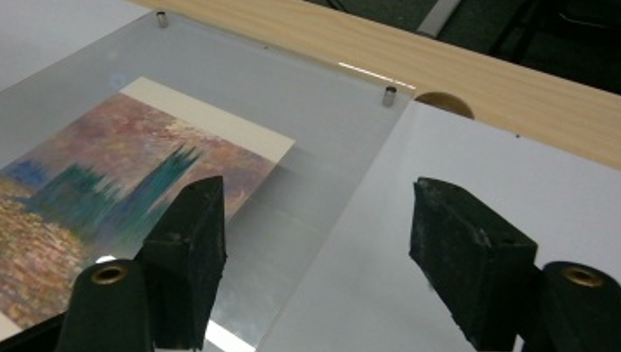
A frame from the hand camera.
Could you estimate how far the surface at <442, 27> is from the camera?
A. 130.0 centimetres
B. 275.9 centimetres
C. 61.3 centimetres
A.
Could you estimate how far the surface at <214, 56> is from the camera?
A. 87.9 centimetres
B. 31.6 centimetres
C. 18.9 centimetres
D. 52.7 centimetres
B.
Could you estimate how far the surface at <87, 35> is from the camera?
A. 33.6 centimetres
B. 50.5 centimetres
A.
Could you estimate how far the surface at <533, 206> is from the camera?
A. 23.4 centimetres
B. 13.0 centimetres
A.
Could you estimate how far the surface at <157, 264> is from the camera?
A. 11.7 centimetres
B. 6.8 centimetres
B.
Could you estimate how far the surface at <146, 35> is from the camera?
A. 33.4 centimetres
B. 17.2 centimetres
A.
